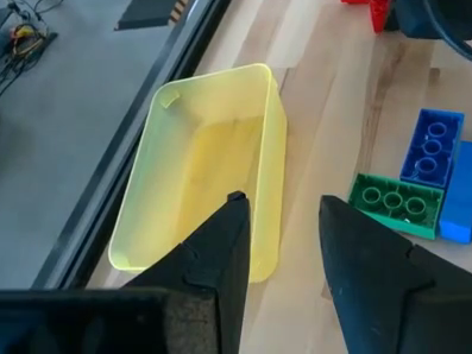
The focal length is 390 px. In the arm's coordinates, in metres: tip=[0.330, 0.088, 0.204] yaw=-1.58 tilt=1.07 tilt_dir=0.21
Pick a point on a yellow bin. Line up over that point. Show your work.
Yellow bin: pixel (214, 138)
Going straight down, the gripper lands at: (378, 346)
Offset right in the image ≈ -0.126 m
Offset up in the image ≈ 0.208 m
Image right, in the arm's axes = (cos(yaw), sin(yaw)) = (cos(-1.58), sin(-1.58)) = (-0.009, -1.000)
Image up, in the arm's axes = (-sin(yaw), cos(yaw)) = (1.000, -0.009)
Move = offset right × image right + offset up × image up = -0.126 × (-0.009, -1.000) + 0.208 × (1.000, -0.009) = (0.209, 0.124) m
Goal = tip + move = (0.330, 0.088) + (0.209, 0.124) = (0.539, 0.212) m
Distance to move = √(0.209² + 0.124²) = 0.243 m
Already lined up (within 0.02 m)? 0.243 ≥ 0.02, so no
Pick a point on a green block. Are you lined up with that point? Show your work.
Green block: pixel (402, 203)
Going straight down, the gripper lands at: (378, 346)
Offset right in the image ≈ 0.037 m
Offset up in the image ≈ 0.085 m
Image right, in the arm's axes = (cos(yaw), sin(yaw)) = (cos(-1.58), sin(-1.58)) = (-0.009, -1.000)
Image up, in the arm's axes = (-sin(yaw), cos(yaw)) = (1.000, -0.009)
Move = offset right × image right + offset up × image up = 0.037 × (-0.009, -1.000) + 0.085 × (1.000, -0.009) = (0.085, -0.038) m
Goal = tip + move = (0.330, 0.088) + (0.085, -0.038) = (0.415, 0.050) m
Distance to move = √(0.085² + (-0.038)²) = 0.093 m
Lined up (within 0.02 m)? 0.093 ≥ 0.02, so no
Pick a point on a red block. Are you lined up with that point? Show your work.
Red block: pixel (383, 5)
Going straight down, the gripper lands at: (378, 346)
Offset right in the image ≈ 0.071 m
Offset up in the image ≈ 0.295 m
Image right, in the arm's axes = (cos(yaw), sin(yaw)) = (cos(-1.58), sin(-1.58)) = (-0.009, -1.000)
Image up, in the arm's axes = (-sin(yaw), cos(yaw)) = (1.000, -0.009)
Move = offset right × image right + offset up × image up = 0.071 × (-0.009, -1.000) + 0.295 × (1.000, -0.009) = (0.294, -0.074) m
Goal = tip + move = (0.330, 0.088) + (0.294, -0.074) = (0.624, 0.014) m
Distance to move = √(0.294² + (-0.074)²) = 0.303 m
Lined up (within 0.02 m)? 0.303 ≥ 0.02, so no
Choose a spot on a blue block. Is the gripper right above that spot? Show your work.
Blue block: pixel (463, 213)
Going straight down, the gripper lands at: (378, 346)
Offset right in the image ≈ 0.071 m
Offset up in the image ≈ 0.067 m
Image right, in the arm's axes = (cos(yaw), sin(yaw)) = (cos(-1.58), sin(-1.58)) = (-0.009, -1.000)
Image up, in the arm's axes = (-sin(yaw), cos(yaw)) = (1.000, -0.009)
Move = offset right × image right + offset up × image up = 0.071 × (-0.009, -1.000) + 0.067 × (1.000, -0.009) = (0.066, -0.072) m
Goal = tip + move = (0.330, 0.088) + (0.066, -0.072) = (0.396, 0.016) m
Distance to move = √(0.066² + (-0.072)²) = 0.098 m
Lined up (within 0.02 m)? 0.098 ≥ 0.02, so no
